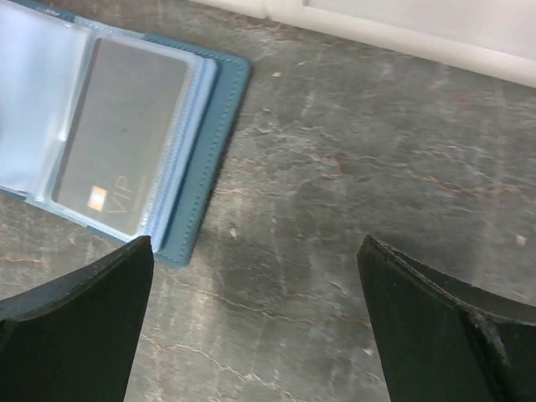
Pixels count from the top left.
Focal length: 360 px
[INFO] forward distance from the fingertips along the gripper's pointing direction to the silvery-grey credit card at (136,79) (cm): 7.1
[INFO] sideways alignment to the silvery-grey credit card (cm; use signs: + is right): -5.6
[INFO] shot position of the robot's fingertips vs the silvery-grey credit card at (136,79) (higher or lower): lower
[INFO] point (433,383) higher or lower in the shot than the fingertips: lower
